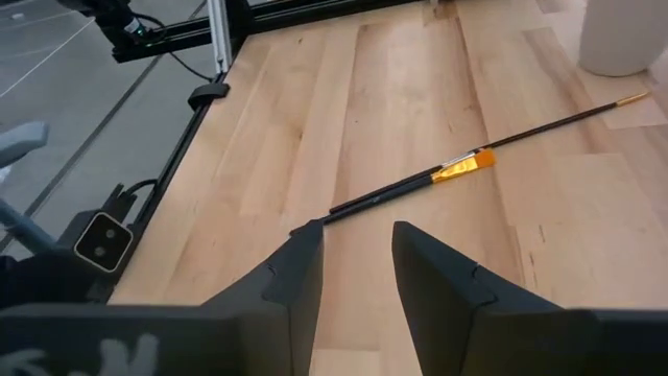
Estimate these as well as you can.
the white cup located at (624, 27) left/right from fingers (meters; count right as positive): 0.233
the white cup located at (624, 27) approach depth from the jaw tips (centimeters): 21.3
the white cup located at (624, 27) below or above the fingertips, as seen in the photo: above
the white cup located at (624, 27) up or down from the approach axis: up
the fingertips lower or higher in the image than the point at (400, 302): higher
